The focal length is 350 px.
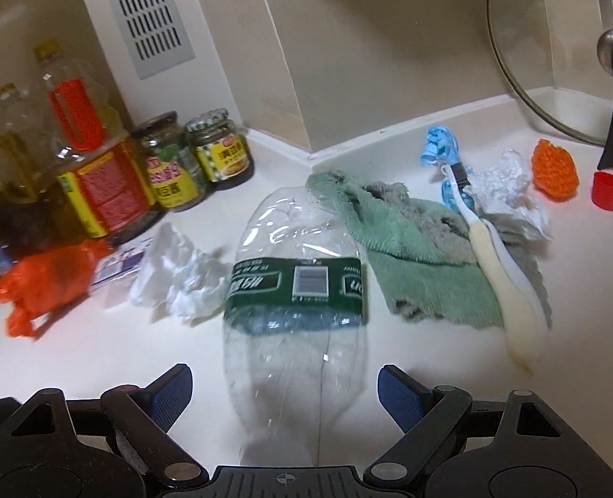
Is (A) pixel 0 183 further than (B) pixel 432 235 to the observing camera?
Yes

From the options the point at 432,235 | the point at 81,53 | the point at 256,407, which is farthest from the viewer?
the point at 81,53

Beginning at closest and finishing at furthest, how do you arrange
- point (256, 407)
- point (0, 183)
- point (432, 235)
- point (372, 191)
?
point (256, 407)
point (432, 235)
point (372, 191)
point (0, 183)

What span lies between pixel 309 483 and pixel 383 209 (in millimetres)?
205

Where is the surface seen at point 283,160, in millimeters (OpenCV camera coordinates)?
(-23, -93, 365)

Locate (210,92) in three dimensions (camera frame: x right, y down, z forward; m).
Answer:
(-0.133, -0.228, 0.459)

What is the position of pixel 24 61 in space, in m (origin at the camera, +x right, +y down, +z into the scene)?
(-0.395, -0.289, 0.333)

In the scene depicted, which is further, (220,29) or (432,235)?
(220,29)

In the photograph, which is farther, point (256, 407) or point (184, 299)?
point (184, 299)

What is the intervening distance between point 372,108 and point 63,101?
1.137 ft

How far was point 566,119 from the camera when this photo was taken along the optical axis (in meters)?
0.428

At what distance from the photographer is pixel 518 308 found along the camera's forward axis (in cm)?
17.4

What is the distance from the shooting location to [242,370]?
210 mm

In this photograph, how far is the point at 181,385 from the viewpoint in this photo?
0.362ft

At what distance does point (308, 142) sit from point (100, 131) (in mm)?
255

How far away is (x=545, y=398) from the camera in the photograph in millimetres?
142

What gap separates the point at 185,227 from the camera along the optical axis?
1.317 ft

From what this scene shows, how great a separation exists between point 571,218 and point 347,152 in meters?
0.220

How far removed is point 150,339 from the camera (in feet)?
0.838

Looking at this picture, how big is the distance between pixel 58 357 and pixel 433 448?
0.336 meters

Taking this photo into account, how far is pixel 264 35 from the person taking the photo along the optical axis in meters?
0.275

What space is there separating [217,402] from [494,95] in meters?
0.466

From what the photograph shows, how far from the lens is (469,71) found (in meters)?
0.353
